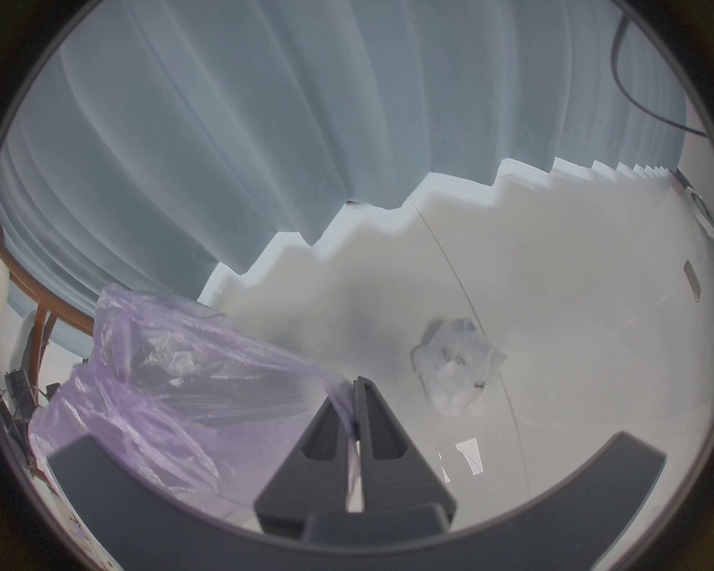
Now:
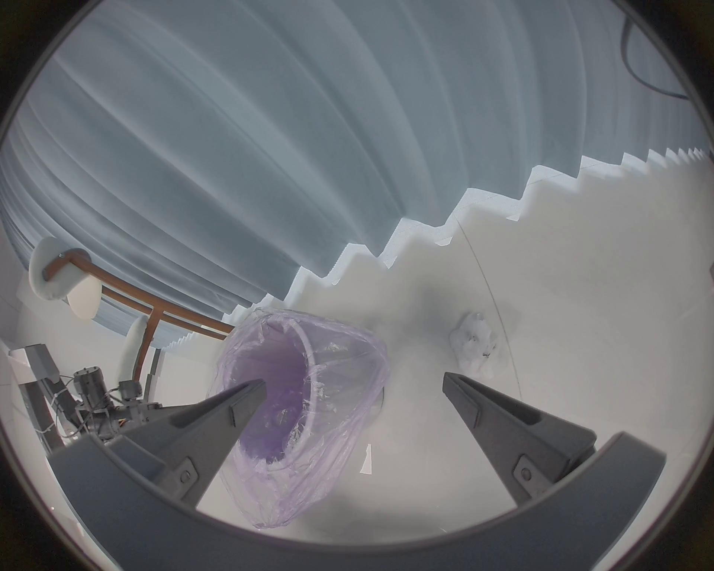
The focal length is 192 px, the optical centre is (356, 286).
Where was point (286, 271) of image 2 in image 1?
[201, 268]
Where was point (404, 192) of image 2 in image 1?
[352, 163]
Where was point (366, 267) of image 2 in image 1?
[299, 261]
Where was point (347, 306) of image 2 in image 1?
[269, 313]
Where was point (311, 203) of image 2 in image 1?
[232, 172]
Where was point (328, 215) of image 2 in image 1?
[254, 190]
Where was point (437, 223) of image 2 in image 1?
[391, 205]
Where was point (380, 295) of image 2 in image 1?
[313, 298]
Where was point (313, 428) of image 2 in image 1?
moved
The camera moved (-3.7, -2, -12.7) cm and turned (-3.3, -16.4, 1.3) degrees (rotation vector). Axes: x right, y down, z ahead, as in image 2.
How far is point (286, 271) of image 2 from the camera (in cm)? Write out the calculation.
Match in image 1: (201, 268)
Lens distortion: too large to triangulate
Depth by eye ≈ 64.9 cm
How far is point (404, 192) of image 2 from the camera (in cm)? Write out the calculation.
Match in image 1: (352, 163)
Lens distortion: too large to triangulate
Depth by eye ≈ 41.9 cm
